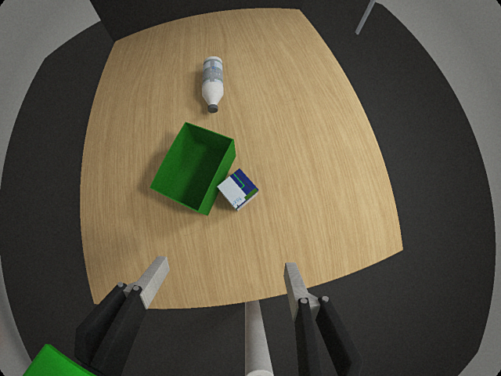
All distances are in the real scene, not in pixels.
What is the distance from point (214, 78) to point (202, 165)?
277 millimeters
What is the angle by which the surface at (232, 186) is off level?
0°
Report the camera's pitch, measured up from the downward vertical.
12°
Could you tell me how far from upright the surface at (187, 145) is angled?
1°
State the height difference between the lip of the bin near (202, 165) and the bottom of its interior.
105 millimeters
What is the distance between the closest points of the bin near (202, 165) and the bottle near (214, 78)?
89 millimeters
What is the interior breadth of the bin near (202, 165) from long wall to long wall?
131 millimeters
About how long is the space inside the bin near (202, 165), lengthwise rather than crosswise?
180 millimeters
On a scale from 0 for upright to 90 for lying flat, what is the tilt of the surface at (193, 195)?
90°
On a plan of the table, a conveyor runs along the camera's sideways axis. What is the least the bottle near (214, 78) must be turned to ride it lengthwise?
84°
